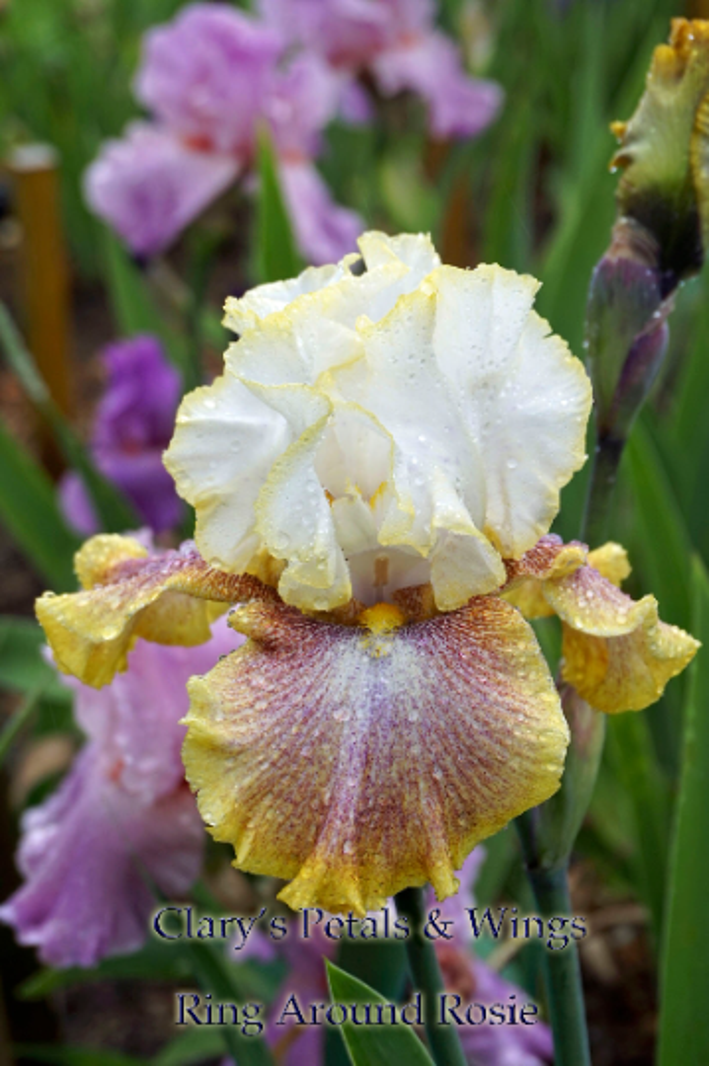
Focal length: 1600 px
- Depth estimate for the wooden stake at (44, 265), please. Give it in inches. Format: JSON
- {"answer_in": 42.1}
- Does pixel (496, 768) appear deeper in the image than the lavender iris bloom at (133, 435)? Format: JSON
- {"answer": false}
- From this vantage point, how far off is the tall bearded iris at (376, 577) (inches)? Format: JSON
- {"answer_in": 15.7}
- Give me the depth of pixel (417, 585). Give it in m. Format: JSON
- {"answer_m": 0.396}
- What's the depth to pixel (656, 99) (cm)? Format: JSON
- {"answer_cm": 42.6}
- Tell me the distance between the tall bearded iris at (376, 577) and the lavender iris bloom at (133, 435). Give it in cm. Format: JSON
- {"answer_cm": 45.7}
